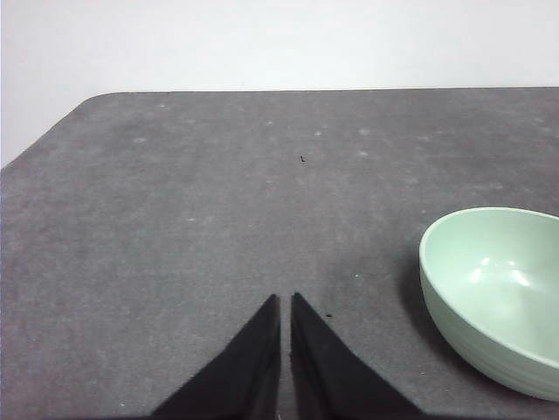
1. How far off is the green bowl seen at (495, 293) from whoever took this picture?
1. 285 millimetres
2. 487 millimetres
1.
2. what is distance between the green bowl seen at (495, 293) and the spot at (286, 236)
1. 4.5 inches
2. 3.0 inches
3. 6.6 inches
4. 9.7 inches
3.
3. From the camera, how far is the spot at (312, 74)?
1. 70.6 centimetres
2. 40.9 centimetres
1.
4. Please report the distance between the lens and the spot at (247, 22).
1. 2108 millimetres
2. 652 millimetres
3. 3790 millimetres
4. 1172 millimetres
2.
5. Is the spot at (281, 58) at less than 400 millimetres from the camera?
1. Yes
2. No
2.
